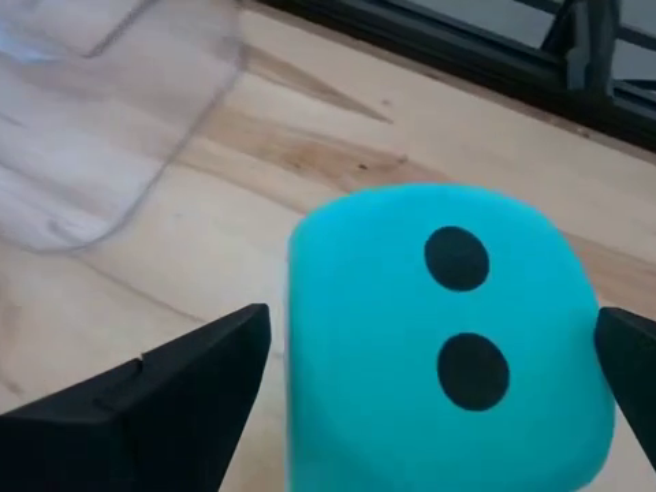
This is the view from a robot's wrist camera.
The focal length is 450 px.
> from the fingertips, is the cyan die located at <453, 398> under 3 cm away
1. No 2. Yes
2
